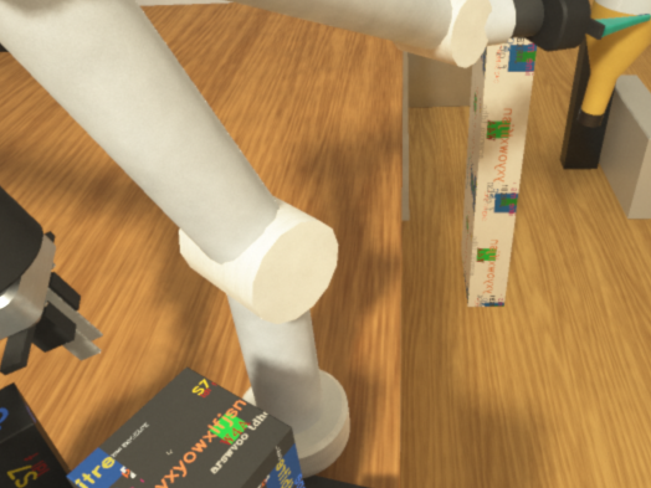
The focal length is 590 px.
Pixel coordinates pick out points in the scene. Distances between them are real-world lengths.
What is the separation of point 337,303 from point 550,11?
370 mm

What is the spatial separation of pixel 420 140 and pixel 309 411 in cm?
196.7

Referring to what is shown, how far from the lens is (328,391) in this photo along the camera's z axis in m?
0.492

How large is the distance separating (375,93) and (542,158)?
1314 millimetres

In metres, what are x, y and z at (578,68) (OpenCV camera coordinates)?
(0.824, -0.571, 1.853)

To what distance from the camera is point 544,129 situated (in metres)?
2.295

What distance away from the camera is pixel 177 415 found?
0.291m

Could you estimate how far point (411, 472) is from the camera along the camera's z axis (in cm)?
122.1

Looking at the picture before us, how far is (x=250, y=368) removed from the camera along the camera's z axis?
1.402 ft

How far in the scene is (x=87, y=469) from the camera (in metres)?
0.273

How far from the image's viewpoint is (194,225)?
32.0cm

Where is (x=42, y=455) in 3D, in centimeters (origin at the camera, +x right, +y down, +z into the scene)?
(-15.5, 11.6, 34.1)

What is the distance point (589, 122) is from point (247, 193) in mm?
565

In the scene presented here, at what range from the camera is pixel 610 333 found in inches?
57.10

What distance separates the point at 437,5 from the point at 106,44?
1.116 ft

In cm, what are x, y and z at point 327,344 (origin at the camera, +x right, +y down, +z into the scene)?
(0.2, 9.9, 58.2)

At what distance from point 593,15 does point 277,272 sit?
0.527m

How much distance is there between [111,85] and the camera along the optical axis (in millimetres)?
246
